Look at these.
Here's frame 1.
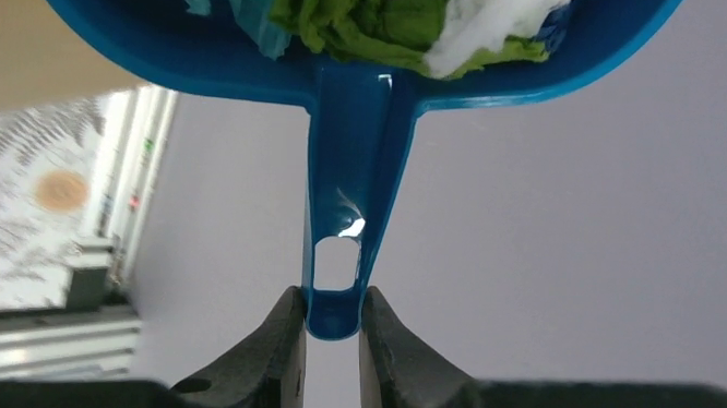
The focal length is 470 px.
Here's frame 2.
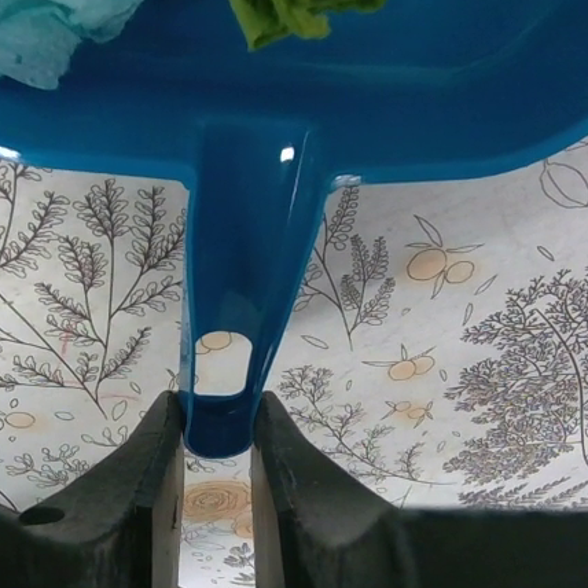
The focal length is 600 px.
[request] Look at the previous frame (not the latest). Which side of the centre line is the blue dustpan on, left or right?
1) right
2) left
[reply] 2
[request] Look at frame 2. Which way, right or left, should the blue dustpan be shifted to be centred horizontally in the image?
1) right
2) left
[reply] 2
